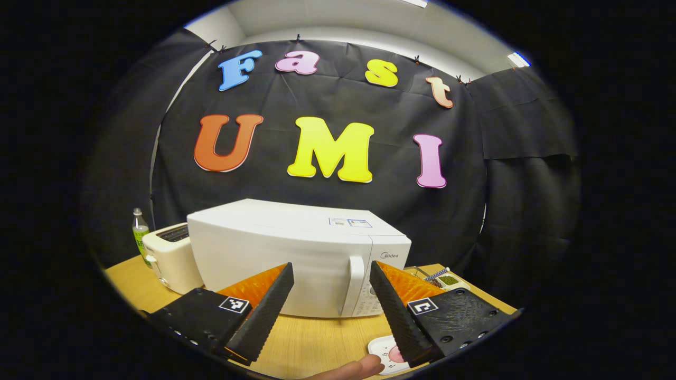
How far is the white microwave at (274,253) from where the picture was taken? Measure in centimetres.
22.2 cm.
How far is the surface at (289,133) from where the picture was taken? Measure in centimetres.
62.0 cm.
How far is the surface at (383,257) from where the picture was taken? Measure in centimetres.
24.8 cm.
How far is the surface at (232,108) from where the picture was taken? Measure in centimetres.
54.6 cm.
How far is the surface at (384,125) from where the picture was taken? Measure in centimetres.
66.9 cm.
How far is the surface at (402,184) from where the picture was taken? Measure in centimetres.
65.5 cm.
